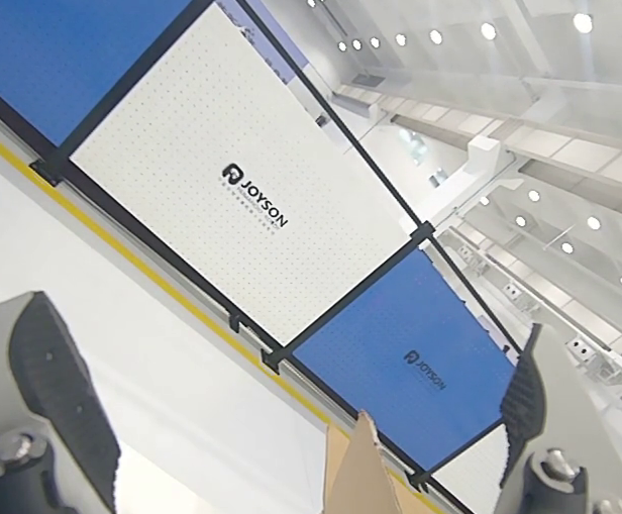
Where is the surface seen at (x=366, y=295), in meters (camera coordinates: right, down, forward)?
(0.306, 0.213, 2.664)

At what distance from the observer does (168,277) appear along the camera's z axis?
2.428 m

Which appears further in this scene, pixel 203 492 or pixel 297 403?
pixel 297 403

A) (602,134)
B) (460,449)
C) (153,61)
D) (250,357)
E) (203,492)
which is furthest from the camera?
(602,134)

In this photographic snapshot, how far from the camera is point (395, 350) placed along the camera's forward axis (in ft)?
9.290

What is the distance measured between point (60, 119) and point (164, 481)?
6.568ft

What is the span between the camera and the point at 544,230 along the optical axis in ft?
34.600

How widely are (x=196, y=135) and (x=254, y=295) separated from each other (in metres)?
0.856

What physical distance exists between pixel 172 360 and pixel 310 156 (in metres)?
1.127

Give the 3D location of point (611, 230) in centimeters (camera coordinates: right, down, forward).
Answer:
(597.0, -51.8, 972.4)

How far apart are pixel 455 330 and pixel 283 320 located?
3.363ft

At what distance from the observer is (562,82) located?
31.734 ft

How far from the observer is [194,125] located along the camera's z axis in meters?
2.180

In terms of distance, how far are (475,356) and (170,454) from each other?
6.708 ft

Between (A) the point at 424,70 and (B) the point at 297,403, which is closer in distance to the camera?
(B) the point at 297,403

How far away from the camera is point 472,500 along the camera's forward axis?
3384 mm

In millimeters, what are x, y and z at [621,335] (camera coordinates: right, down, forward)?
(6102, 1546, 9401)

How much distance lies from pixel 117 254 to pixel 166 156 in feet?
1.636

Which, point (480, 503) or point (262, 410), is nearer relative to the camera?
point (262, 410)

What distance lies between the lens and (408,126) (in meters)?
10.602

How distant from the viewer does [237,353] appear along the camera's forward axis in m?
2.442

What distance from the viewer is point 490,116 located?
1103.2 cm

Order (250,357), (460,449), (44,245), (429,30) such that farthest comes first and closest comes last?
(429,30)
(460,449)
(250,357)
(44,245)
